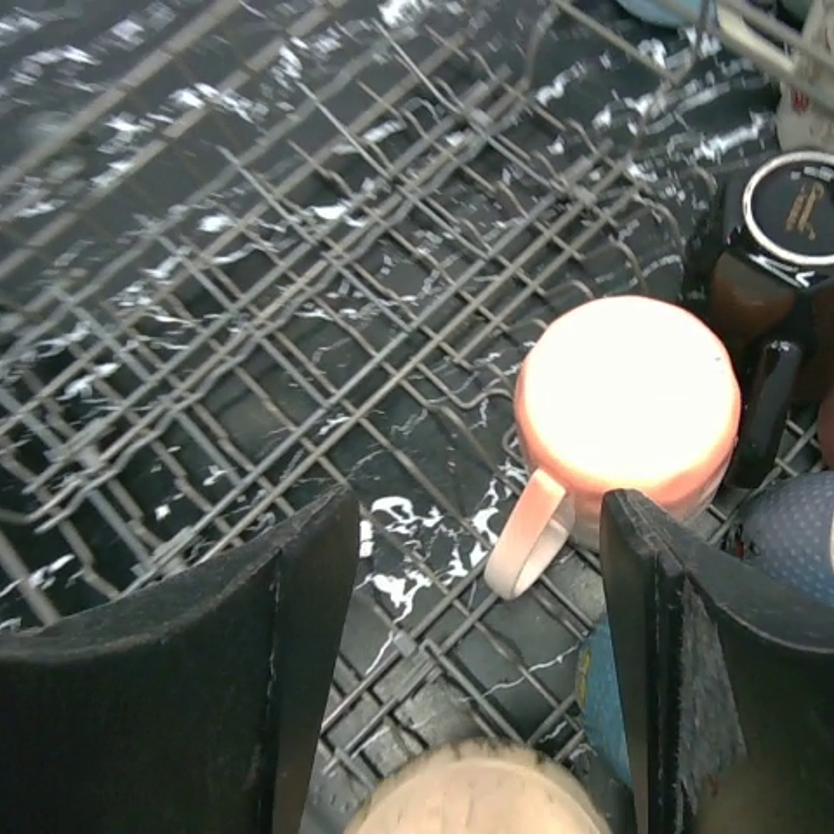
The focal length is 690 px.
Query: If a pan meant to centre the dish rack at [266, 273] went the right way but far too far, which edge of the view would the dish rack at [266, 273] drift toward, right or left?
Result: right
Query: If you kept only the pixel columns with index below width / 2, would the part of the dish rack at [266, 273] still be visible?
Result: yes
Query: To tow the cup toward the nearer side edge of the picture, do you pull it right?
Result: yes
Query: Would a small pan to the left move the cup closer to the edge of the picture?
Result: yes
